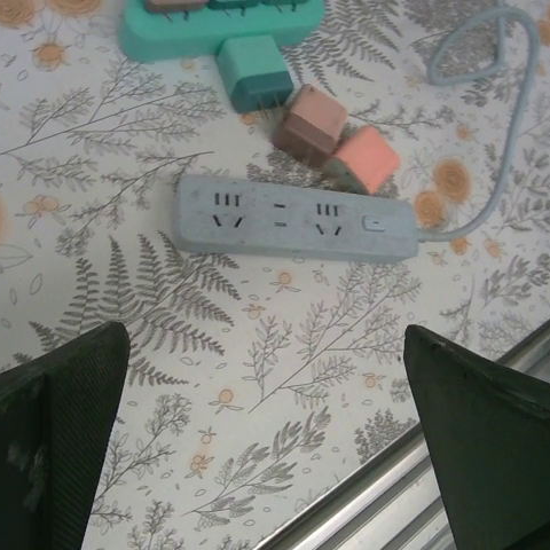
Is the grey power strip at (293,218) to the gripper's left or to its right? right
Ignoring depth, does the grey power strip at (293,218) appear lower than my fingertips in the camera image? no
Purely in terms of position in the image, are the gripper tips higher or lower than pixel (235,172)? lower
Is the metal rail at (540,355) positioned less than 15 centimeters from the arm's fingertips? no
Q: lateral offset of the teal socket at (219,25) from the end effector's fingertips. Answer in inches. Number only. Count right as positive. -1.3
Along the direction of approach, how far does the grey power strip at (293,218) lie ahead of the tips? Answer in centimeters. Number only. 13.7
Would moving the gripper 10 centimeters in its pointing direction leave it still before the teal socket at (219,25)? yes
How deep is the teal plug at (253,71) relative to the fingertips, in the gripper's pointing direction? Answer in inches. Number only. 9.0
